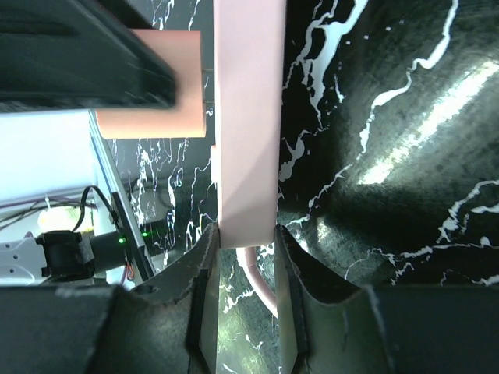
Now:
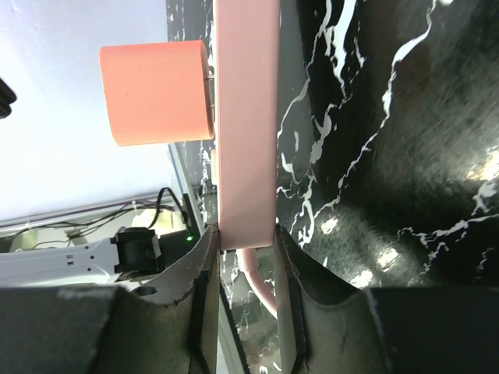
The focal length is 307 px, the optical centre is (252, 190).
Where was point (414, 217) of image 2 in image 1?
[383, 240]
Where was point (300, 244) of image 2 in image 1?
[262, 254]
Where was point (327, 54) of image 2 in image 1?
[303, 83]
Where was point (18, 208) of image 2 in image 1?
out of view
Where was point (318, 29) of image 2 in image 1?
[295, 58]
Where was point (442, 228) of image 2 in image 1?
[409, 251]
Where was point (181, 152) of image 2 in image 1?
[110, 148]
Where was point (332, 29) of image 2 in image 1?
[311, 61]
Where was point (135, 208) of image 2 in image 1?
[48, 206]
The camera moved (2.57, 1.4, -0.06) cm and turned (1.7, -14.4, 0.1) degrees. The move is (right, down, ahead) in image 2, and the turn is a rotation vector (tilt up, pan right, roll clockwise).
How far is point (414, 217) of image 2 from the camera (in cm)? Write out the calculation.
Same point in image 1: (383, 240)
Lens distortion: small
With the camera's turn undone = (383, 240) rotated by (-1.7, 14.4, -0.1) degrees = (489, 258)
Disparity in x = 489 - 414 = 75 px
Pixels from centre = 489 - 252 = 237 px
Depth = (focal length · move right - pixels from centre · move ahead) / disparity = (307 · 2.57 - 237 · (-0.06)) / 75 = (788.99 - (-14.22)) / 75 = 803.21 / 75 = 10.7 cm
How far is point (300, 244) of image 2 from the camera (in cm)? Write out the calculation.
Same point in image 1: (262, 254)
Lens distortion: small
With the camera's turn undone = (262, 254) rotated by (-1.7, 14.4, -0.1) degrees = (342, 266)
Disparity in x = 342 - 300 = 42 px
Pixels from centre = 342 - 252 = 90 px
Depth = (focal length · move right - pixels from centre · move ahead) / disparity = (307 · 2.57 - 90 · (-0.06)) / 42 = (788.99 - (-5.4)) / 42 = 794.39 / 42 = 18.9 cm
